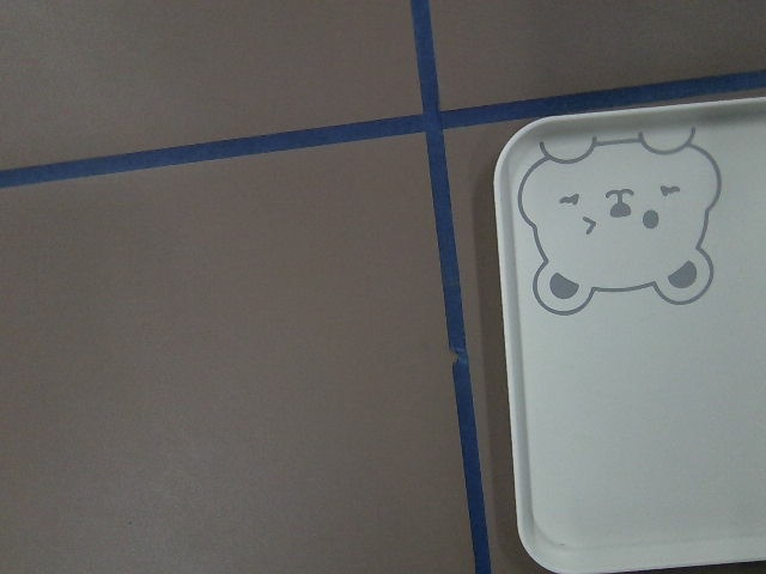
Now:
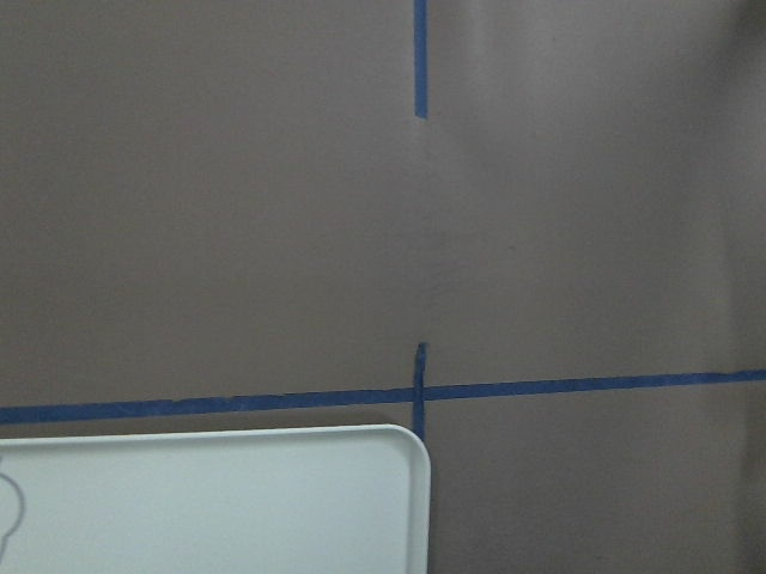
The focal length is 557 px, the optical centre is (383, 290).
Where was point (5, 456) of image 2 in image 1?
[696, 129]
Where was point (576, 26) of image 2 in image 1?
out of view
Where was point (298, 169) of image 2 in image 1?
out of view
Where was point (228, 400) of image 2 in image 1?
out of view
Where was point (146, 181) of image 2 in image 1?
out of view
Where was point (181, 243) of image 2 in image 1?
out of view
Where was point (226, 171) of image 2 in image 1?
out of view
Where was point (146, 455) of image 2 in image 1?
out of view
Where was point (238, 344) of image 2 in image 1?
out of view
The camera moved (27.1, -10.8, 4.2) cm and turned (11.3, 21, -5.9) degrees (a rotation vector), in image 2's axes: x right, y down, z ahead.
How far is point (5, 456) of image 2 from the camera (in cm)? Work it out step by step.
Match in image 1: (696, 129)
Lens distortion: small
Corrected for the turn = (696, 129) rotated by (-11.3, -21, 5.9) degrees = (466, 274)
Shift in x = 466 − 5 = 461 px
Pixels from centre = 466 − 383 = 83 px
Depth = (focal length × move right − pixels from centre × move ahead) ÷ shift = (557 × 27.1 − 83 × 4.2) ÷ 461 = (15094.7 − 348.6) ÷ 461 = 14746.1 ÷ 461 = 32.0 cm
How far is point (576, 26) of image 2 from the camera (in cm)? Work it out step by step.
Match in image 1: out of view, so can't triangulate
Depth ≈ 47.2 cm
